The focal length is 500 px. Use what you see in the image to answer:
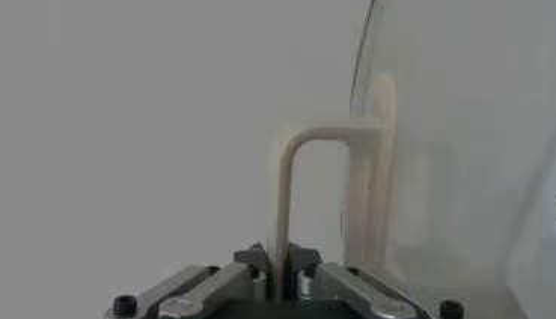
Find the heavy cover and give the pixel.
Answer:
(494, 94)

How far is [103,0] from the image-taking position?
492 millimetres

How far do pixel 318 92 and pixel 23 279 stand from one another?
0.437 meters

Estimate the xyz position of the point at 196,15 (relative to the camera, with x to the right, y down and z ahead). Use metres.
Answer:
(-0.084, -0.149, 0.502)

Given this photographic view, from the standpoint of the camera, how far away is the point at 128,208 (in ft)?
1.972

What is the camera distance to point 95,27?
19.93 inches

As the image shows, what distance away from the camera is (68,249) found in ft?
2.000

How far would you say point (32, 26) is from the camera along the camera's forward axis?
0.502m

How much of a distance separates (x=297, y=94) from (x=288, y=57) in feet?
0.139

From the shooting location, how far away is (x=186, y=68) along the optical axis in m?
0.530

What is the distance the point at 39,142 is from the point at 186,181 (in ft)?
0.572

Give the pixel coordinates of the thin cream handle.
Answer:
(282, 187)

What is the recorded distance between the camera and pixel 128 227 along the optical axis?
0.611 metres

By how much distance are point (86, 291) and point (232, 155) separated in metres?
0.265

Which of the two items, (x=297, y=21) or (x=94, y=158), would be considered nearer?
(x=297, y=21)

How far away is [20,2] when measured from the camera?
490 millimetres

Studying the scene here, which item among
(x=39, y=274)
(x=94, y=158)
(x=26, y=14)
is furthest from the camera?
(x=39, y=274)

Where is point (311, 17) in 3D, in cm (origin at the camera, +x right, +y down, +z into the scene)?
(3.4, -14.6, 50.2)
